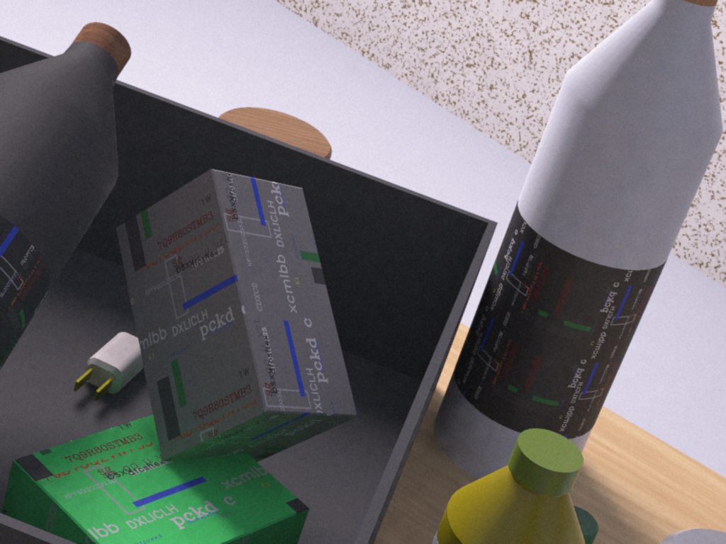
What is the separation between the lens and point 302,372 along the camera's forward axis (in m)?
0.753

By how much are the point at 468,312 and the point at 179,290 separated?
217.7 cm

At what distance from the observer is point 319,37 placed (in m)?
3.909

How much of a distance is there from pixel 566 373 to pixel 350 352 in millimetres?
164

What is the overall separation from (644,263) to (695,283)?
2.531 m

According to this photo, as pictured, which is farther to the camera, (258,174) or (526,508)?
(258,174)

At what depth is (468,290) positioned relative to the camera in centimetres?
84.3

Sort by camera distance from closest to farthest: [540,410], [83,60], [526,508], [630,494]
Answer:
[526,508] → [83,60] → [540,410] → [630,494]

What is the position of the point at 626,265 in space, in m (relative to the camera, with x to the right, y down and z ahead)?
(0.140, -0.003, 0.836)

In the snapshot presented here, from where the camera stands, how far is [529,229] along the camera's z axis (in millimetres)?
849

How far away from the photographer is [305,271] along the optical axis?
785 millimetres

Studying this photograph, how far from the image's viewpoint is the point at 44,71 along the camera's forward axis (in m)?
0.788

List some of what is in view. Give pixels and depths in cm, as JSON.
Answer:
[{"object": "charger", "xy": [113, 365], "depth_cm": 86.5}]

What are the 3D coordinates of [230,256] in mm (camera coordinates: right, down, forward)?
(-63, -8, 748)

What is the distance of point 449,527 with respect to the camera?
690mm

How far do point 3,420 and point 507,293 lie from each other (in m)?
0.279

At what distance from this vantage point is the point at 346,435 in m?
0.903

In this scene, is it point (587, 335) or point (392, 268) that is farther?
point (392, 268)
